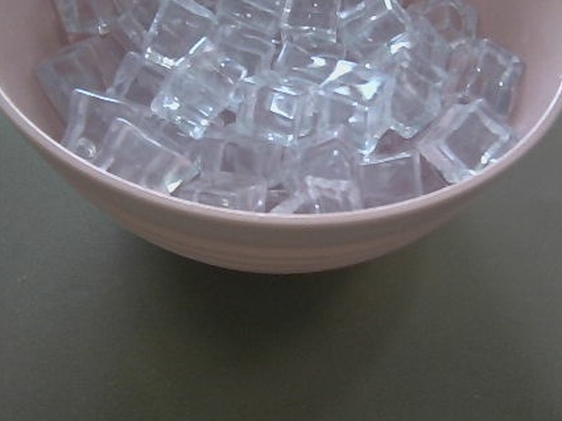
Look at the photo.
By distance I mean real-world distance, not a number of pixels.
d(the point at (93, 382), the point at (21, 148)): 11.2 cm
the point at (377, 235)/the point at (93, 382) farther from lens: The point at (93, 382)
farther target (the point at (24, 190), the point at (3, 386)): The point at (24, 190)
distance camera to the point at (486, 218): 28.7 cm
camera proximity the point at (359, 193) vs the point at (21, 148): The point at (359, 193)
